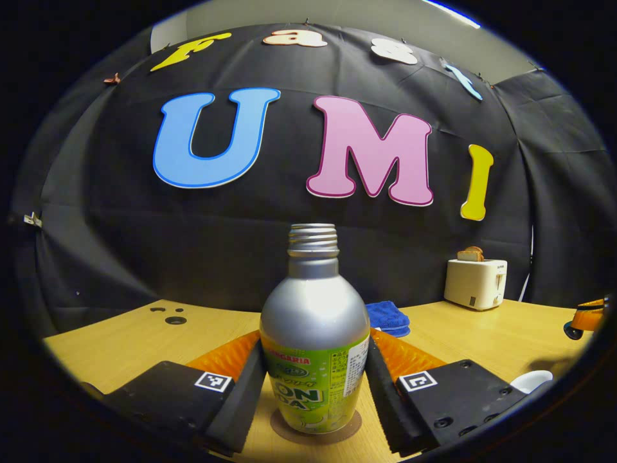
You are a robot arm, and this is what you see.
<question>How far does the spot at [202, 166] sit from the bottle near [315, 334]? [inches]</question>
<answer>Around 17.8 inches.</answer>
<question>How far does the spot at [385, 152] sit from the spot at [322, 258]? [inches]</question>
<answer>Around 17.9 inches.</answer>
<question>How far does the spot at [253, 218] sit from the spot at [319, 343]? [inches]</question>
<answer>Around 15.2 inches.</answer>
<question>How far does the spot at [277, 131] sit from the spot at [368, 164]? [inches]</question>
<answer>Around 8.9 inches.</answer>
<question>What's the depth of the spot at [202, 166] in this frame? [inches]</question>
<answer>Around 15.6 inches.</answer>
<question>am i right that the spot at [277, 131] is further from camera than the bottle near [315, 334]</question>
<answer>Yes.</answer>
